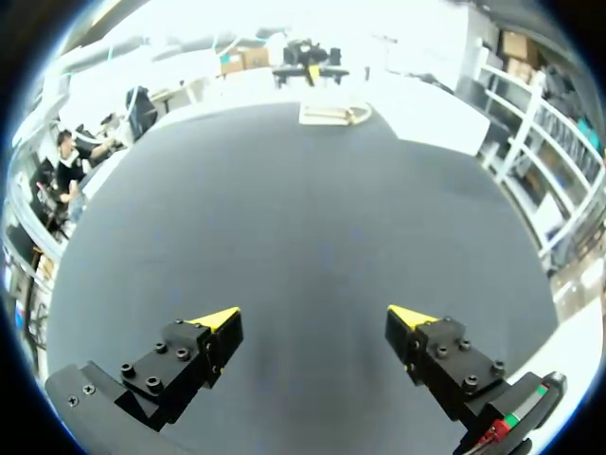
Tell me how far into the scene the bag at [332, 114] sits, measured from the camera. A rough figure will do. 20 inches or so.
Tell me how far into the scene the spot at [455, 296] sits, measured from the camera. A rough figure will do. 9 inches or so.
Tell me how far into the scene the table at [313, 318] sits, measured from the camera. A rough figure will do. 8 inches or so.
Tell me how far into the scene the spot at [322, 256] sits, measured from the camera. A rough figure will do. 10 inches or so.
